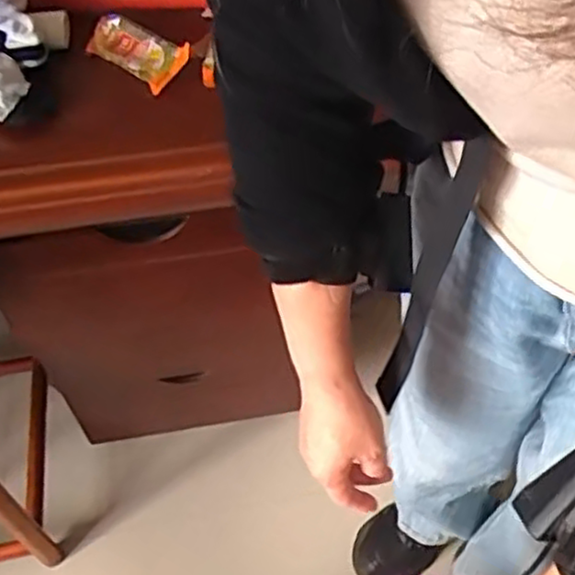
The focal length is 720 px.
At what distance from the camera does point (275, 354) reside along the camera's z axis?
3.656 ft

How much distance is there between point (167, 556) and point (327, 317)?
93.0 centimetres

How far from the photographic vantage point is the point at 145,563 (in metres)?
1.245

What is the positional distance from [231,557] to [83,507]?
0.917ft

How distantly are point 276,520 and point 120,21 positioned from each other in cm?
95.1

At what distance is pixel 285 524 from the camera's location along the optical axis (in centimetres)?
135.2

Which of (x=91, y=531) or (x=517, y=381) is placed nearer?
(x=517, y=381)

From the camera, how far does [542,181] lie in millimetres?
418

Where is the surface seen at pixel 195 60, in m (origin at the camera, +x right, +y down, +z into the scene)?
(-0.087, -0.216, 0.696)

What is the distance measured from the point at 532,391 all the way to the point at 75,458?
36.92 inches

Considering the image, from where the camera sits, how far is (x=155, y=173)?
2.019 ft

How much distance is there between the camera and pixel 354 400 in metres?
0.524

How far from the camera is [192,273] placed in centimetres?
92.3

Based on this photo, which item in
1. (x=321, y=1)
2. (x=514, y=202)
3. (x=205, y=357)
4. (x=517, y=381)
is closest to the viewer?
(x=321, y=1)

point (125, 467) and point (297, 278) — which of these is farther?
point (125, 467)

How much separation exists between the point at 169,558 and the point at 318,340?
91.8cm

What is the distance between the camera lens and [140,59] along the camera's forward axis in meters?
0.713

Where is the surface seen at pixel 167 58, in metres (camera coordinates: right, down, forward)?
(-0.115, -0.220, 0.703)

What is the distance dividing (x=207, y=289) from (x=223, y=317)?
0.069 metres

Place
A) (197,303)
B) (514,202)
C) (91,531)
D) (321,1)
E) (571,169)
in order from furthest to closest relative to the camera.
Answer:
(91,531), (197,303), (514,202), (571,169), (321,1)

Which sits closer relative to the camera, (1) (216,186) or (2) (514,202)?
(2) (514,202)

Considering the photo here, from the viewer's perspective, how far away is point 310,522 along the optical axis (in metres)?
1.362

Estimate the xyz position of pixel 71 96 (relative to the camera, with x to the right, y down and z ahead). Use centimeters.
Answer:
(-20.5, -18.1, 69.9)
